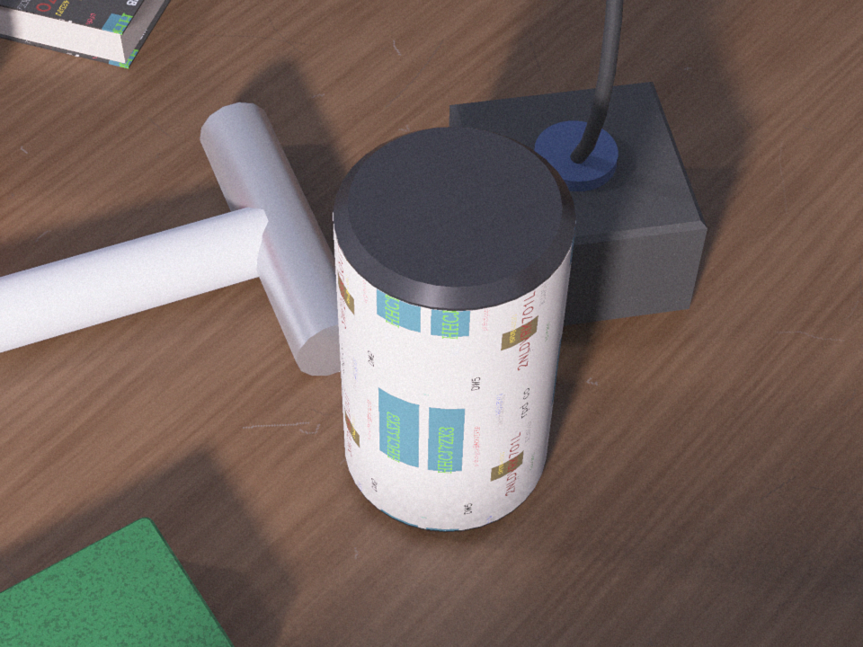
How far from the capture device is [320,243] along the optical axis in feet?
1.83

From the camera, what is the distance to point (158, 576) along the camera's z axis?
0.47 metres

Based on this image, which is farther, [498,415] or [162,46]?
[162,46]

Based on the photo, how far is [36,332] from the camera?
21.37 inches

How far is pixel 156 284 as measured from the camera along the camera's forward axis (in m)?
0.55

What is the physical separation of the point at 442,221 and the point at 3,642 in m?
0.17

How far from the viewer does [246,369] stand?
1.811 ft

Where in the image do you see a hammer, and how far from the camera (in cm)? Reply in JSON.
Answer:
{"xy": [201, 255], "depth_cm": 55.3}

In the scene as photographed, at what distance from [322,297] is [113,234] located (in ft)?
0.32

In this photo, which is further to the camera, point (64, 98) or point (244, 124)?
point (64, 98)

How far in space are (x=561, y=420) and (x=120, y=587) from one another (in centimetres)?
15.7

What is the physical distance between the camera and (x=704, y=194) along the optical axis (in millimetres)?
604

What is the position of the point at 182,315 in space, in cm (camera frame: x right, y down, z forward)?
(-8.7, -0.3, 56.6)

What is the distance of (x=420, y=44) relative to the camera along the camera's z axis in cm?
65.2

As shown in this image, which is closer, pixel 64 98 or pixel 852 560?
pixel 852 560

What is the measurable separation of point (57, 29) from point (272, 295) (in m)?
0.17

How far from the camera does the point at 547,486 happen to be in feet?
1.72

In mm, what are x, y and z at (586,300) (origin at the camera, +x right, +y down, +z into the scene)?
(53, -8, 554)
